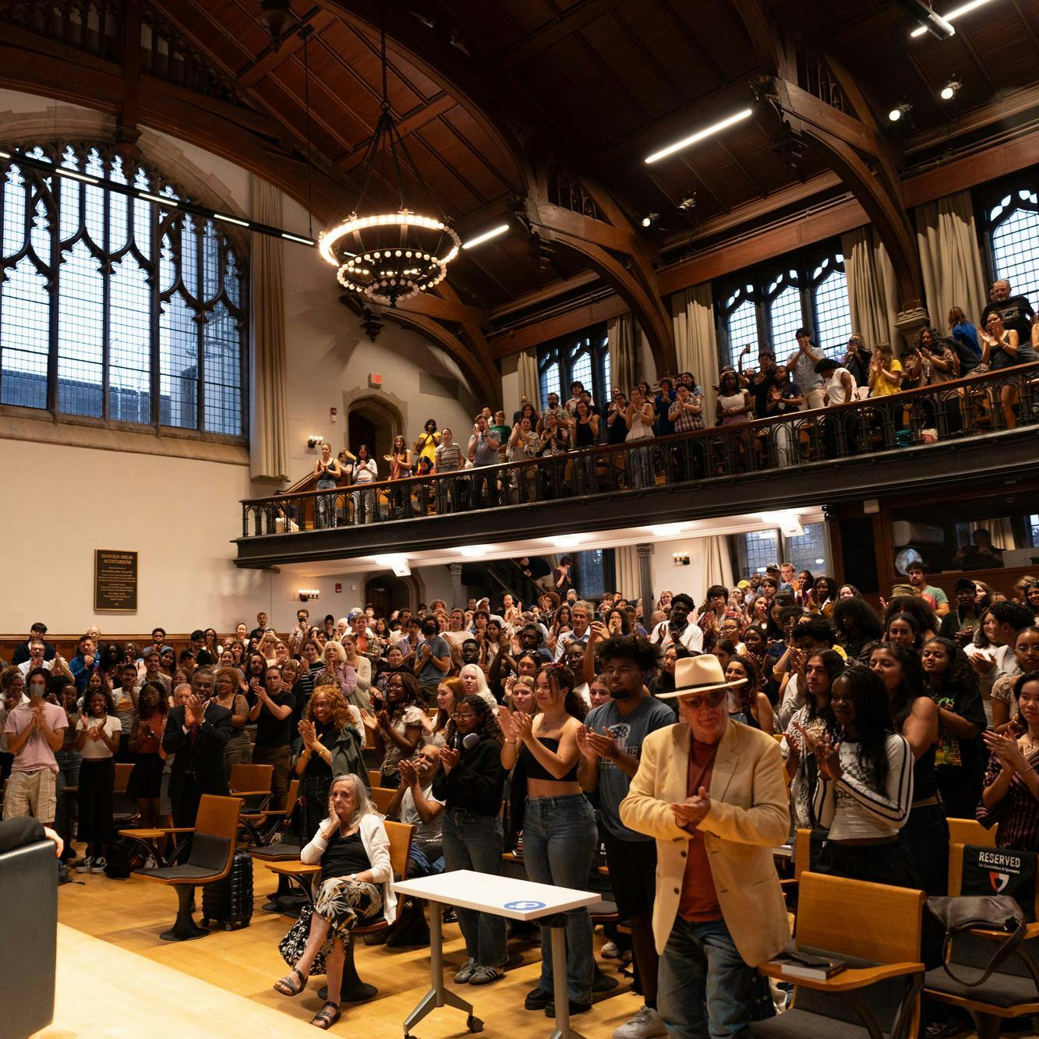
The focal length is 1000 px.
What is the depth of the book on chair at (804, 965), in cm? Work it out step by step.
Opposite edges: (773, 958), (842, 971)
Real size ≈ 20.4 cm
Apparent size = √((842 - 773)² + (971 - 958)²) = 70 px
Distance from the camera = focal length · real size / apparent size = 1000 · 20.4 / 70 = 291.4 cm
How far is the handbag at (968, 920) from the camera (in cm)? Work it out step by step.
Opposite edges: (928, 913), (1023, 913)
Real size ≈ 30.2 cm
Apparent size = 1023 - 928 = 95 px
Distance from the camera = focal length · real size / apparent size = 1000 · 30.2 / 95 = 317.9 cm
